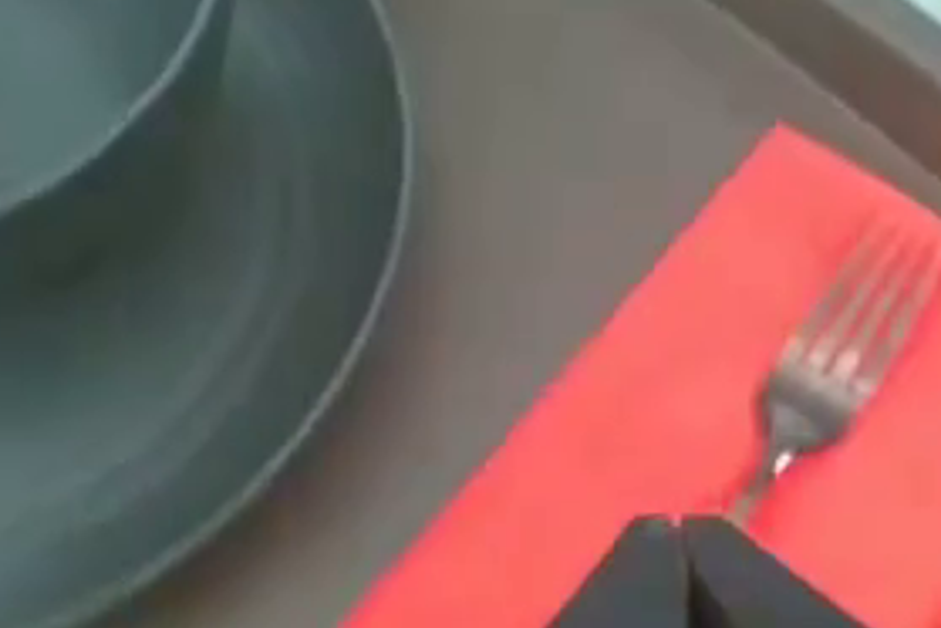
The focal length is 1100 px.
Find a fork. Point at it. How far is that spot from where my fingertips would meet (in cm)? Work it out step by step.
Where the fingertips would meet: at (664, 591), depth ≈ 10.9 cm
Fork: at (841, 352), depth ≈ 28.8 cm
Ahead = object depth − fingertip depth = 28.8 − 10.9 = 17.9 cm
Right of the fingertips ≈ 6.4 cm
Down from the fingertips ≈ -3.2 cm
Straight-line distance = √(ahead² + right² + down²) = √(17.9² + 6.4² + (-3.2)²) = 19.3 cm
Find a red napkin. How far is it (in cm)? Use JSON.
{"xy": [892, 518], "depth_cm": 26.9}
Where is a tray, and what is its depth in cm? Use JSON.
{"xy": [632, 18], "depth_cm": 32.8}
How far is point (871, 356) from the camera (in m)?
0.288
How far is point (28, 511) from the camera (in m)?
0.258
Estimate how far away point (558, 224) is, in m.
0.303
